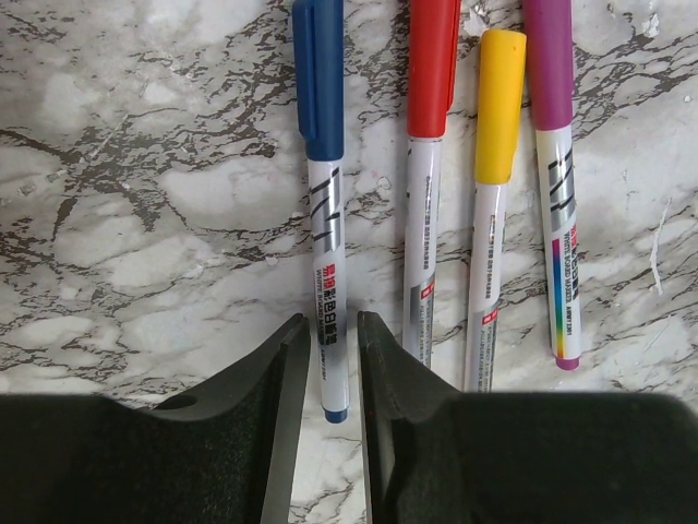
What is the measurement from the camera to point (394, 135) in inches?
5.04

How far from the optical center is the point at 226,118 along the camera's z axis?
118mm

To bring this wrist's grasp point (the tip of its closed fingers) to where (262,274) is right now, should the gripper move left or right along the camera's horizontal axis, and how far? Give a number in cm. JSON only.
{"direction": "left", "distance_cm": 2.3}

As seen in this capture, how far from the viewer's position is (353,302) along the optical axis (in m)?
0.151

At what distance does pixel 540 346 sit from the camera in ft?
0.578

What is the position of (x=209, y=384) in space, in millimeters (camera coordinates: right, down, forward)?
(-28, 23, 84)

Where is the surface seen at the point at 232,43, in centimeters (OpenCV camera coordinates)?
(-3.1, -5.8, 11.0)

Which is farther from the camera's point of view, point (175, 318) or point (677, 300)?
point (677, 300)

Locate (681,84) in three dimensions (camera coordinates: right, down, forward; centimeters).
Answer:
(10.6, -5.9, 13.6)

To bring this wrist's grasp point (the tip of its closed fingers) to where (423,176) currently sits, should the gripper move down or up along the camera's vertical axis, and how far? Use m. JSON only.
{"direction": "up", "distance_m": 0.045}

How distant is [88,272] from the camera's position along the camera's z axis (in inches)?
5.12

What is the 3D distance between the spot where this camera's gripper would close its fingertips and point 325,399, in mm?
30

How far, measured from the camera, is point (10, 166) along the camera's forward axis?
0.114 m

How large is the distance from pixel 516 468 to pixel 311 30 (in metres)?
0.106

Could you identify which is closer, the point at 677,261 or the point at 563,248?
the point at 563,248

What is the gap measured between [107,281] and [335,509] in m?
0.145

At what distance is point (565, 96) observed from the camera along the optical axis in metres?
0.122

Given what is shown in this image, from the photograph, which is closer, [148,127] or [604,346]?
[148,127]

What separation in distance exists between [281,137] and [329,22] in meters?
0.033

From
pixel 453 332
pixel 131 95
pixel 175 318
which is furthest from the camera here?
pixel 453 332

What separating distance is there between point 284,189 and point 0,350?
10.6 centimetres

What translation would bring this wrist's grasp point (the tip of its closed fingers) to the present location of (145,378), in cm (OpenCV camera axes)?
(-6.6, 2.1, 0.1)

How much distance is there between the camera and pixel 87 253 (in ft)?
0.418

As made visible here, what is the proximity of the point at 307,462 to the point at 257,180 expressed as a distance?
0.123 m

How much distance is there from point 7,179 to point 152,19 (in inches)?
2.33

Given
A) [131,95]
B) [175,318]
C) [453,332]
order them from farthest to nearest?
[453,332] → [175,318] → [131,95]

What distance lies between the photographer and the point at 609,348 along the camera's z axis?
0.604 feet
